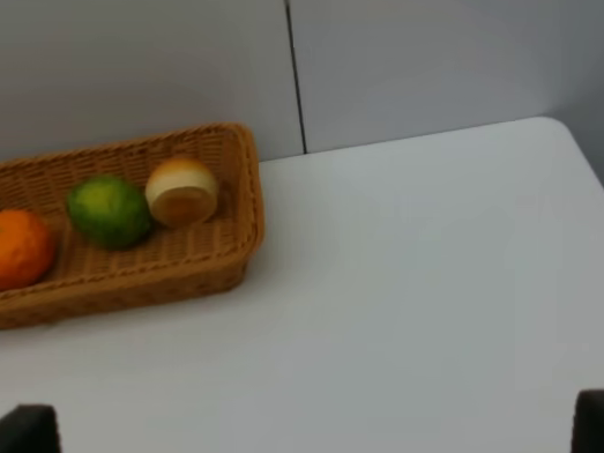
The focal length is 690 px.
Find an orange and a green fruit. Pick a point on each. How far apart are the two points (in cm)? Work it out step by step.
Orange: pixel (12, 244), depth ≈ 63.7 cm
Green fruit: pixel (106, 209), depth ≈ 63.7 cm
Difference across the image ≈ 9.1 cm
Depth difference = 63.7 - 63.7 = 0.0 cm
Distance = √(difference across the image² + depth difference²) = √(9.1² + 0.0²) = 9.1 cm
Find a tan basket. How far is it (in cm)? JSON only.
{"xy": [196, 261], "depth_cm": 57.0}
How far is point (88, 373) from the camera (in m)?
0.582
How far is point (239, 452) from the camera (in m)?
0.509
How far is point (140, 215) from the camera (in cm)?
65.4
